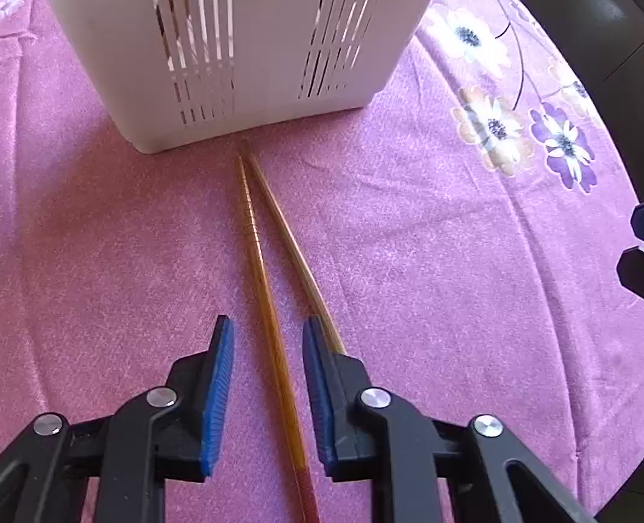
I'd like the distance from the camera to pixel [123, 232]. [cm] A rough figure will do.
16 cm
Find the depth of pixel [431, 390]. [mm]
170 mm
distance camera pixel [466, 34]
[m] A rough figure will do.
0.23 m
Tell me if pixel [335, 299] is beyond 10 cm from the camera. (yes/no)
yes
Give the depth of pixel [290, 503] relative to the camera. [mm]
146 mm
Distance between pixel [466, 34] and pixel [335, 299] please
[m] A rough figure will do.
0.22 m
